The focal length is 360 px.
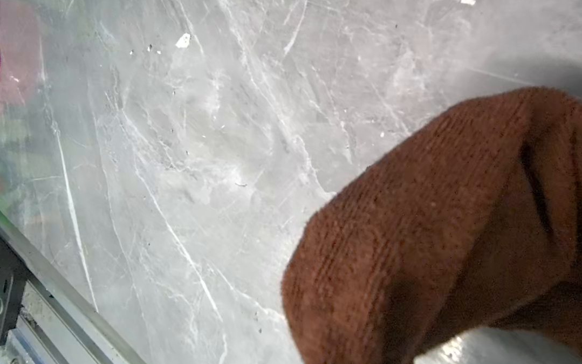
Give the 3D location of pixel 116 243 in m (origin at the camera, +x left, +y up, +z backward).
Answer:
(0.121, -0.040, -0.277)

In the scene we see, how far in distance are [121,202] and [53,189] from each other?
10.3 centimetres

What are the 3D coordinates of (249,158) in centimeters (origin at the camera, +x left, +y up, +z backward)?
(2.1, 1.2, -20.3)

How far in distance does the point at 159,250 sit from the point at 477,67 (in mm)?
210

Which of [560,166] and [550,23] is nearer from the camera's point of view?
[560,166]

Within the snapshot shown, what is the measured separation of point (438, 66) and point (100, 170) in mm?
257

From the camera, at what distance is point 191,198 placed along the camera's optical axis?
0.231m

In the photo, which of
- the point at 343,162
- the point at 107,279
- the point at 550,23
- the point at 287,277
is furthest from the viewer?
the point at 107,279

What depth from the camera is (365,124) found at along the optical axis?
16.1 cm

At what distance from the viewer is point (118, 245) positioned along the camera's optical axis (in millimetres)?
276

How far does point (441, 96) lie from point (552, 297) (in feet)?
0.258

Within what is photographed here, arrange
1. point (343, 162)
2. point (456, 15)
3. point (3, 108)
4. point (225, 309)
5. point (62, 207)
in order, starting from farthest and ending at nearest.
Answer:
point (3, 108) > point (62, 207) > point (225, 309) > point (343, 162) > point (456, 15)

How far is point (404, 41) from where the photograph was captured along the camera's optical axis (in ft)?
0.496

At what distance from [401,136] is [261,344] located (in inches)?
4.79

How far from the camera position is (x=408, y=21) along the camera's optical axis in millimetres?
151

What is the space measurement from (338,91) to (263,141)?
0.163 feet

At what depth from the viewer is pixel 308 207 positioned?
0.178 m

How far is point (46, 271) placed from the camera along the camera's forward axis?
0.337m

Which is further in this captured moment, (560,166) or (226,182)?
(226,182)

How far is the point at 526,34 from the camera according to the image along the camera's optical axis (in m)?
0.122

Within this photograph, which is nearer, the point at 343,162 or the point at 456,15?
the point at 456,15

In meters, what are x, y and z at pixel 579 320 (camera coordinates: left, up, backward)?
(-0.090, -0.040, -0.102)

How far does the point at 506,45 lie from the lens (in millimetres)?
127
